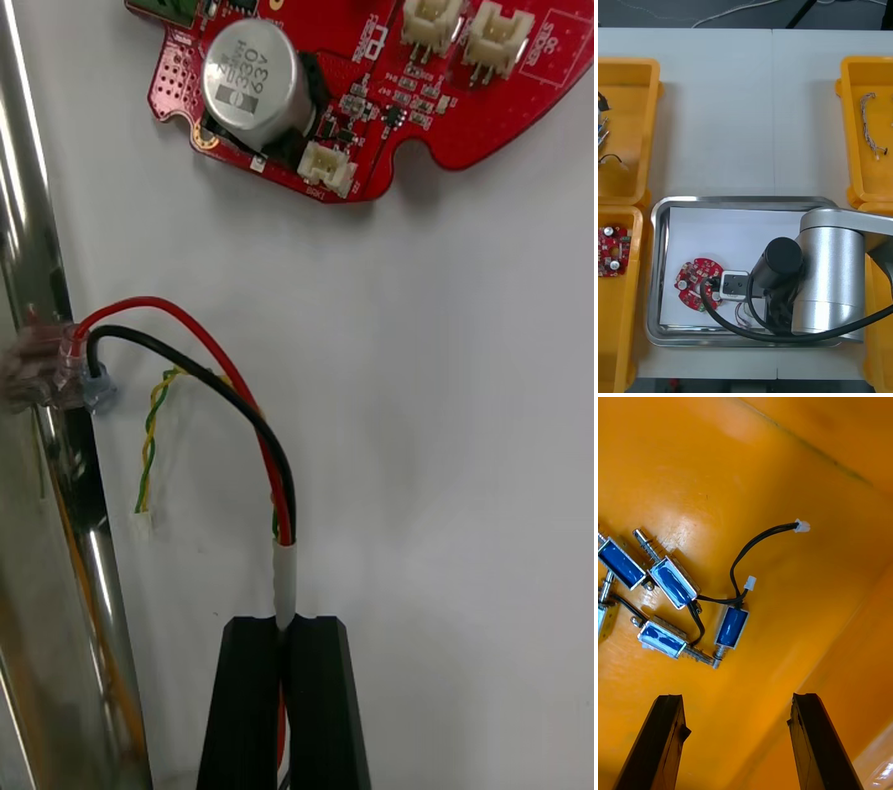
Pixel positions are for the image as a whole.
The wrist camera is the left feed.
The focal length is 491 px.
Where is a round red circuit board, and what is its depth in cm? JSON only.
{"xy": [371, 86], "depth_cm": 8.3}
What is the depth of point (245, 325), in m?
0.11
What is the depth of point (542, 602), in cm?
11.7
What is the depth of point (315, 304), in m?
0.11
